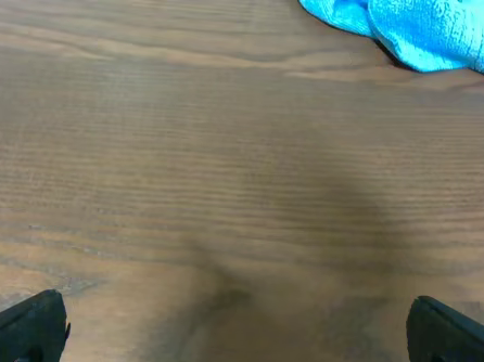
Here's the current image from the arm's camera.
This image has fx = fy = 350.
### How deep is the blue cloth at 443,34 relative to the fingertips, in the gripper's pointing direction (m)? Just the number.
0.25

